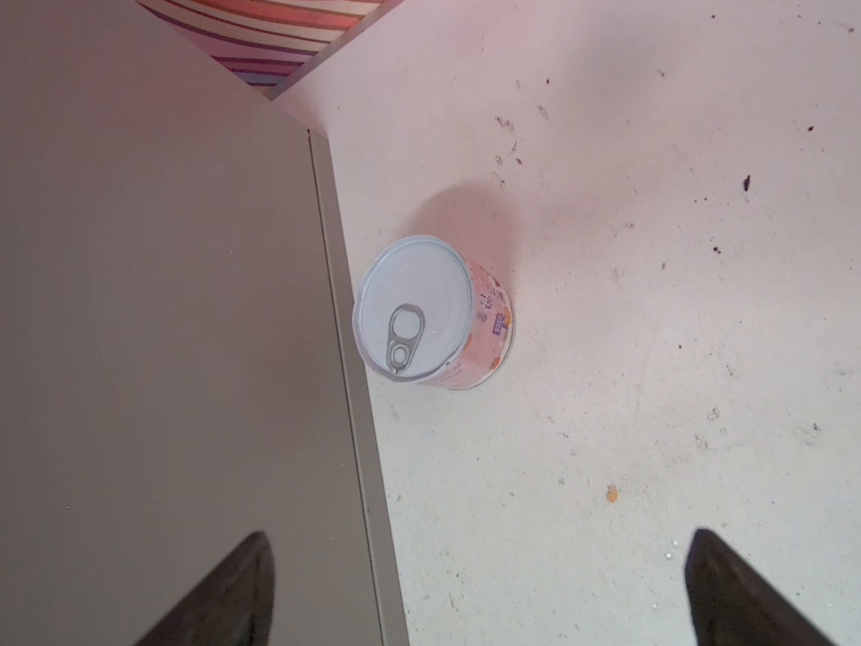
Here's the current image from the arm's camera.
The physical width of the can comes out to nine centimetres.
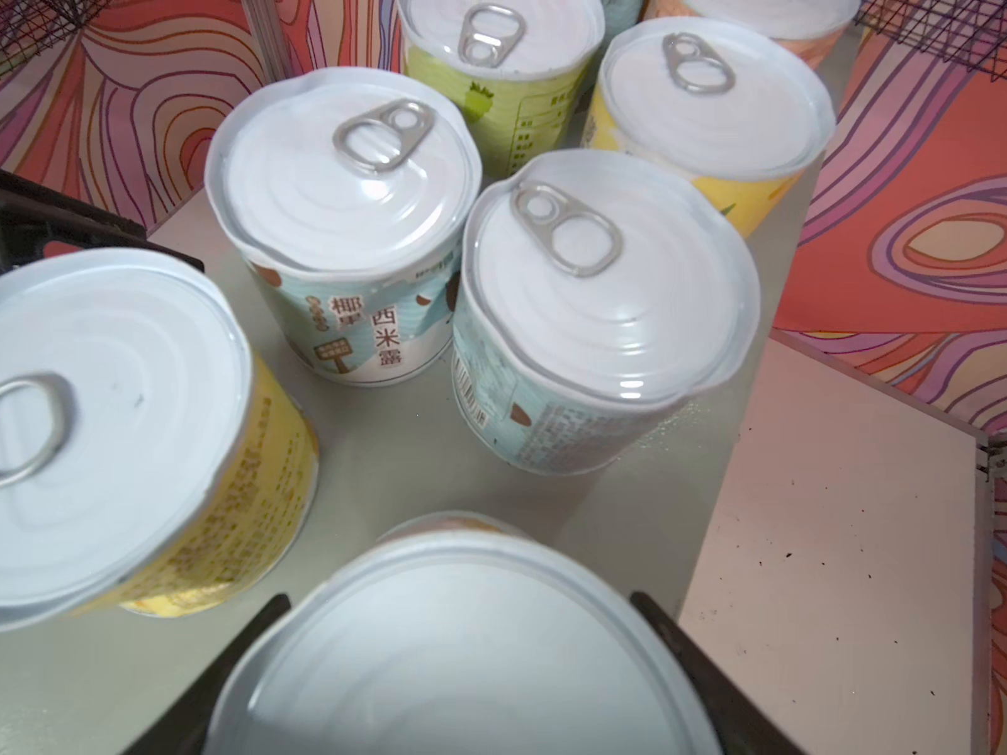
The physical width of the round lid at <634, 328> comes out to seven centimetres.
